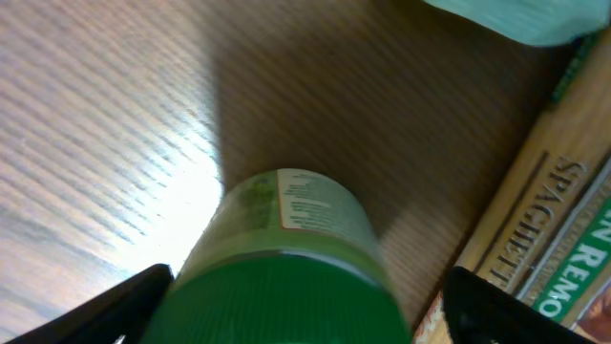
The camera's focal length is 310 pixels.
From the viewpoint of this photo, pixel (15, 127) is 11.7 centimetres away.
The distance between the lens and pixel (332, 35) is 10.8 centimetres.
Pixel (503, 281) has a depth from the camera of 11.6 centimetres.
In camera coordinates, pixel (239, 139) has a depth of 12.0 centimetres.
The camera's distance to pixel (16, 297) comes out to 14.5 centimetres.
The segment joining pixel (332, 35) and pixel (16, 297) has a length of 18.4 centimetres.
